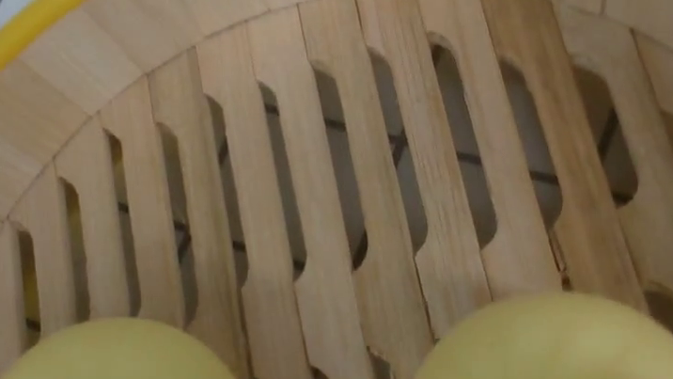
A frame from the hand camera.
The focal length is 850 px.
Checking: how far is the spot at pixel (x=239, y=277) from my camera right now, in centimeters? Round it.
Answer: 20
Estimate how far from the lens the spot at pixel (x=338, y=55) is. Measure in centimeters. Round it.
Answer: 21
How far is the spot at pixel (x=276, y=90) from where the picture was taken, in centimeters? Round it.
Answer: 21
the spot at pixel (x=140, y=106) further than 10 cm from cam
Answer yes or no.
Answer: yes
